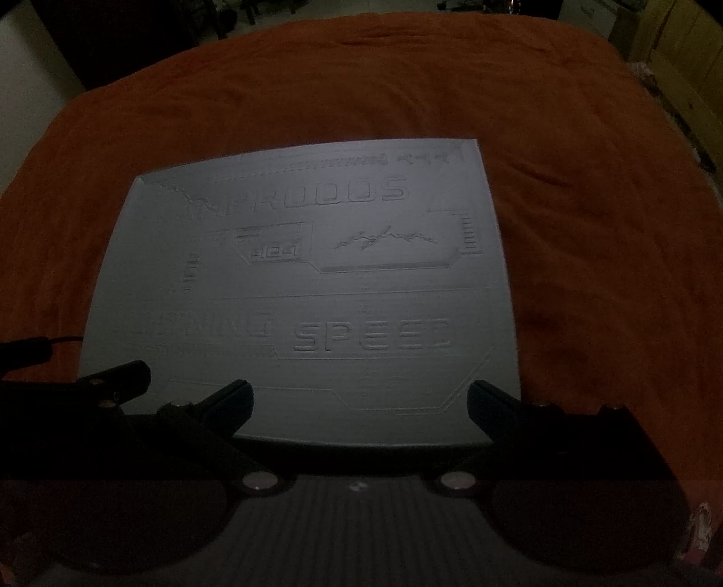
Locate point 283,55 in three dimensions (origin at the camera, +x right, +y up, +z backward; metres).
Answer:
(-0.192, 0.583, -0.593)

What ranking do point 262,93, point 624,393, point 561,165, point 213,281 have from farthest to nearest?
point 262,93 → point 561,165 → point 624,393 → point 213,281

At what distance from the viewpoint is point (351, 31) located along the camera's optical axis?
611 millimetres

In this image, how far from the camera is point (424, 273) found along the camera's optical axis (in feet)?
0.678

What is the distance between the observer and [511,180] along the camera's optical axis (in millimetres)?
418

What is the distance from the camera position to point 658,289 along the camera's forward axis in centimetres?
34.2

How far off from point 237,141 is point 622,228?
621 millimetres

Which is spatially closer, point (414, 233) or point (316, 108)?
point (414, 233)

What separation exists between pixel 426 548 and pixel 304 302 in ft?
0.578

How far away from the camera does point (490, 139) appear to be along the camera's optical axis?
1.473ft

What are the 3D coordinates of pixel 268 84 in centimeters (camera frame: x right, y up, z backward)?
(-20.0, 45.8, -55.1)

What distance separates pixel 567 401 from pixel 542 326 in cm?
9.0

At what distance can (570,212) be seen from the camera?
394 millimetres

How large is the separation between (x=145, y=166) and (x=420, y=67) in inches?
22.23

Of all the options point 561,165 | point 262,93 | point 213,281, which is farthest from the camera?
point 262,93

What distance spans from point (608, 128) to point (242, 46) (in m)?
0.881

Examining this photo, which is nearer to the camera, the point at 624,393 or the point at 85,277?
the point at 624,393

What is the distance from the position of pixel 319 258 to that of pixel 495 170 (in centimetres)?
34.0

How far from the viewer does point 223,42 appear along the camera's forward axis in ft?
2.167

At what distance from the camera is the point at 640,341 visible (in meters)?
0.321

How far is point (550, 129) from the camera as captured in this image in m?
0.452

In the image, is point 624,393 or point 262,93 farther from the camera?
point 262,93

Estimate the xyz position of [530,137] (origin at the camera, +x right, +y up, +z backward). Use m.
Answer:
(0.262, 0.279, -0.447)
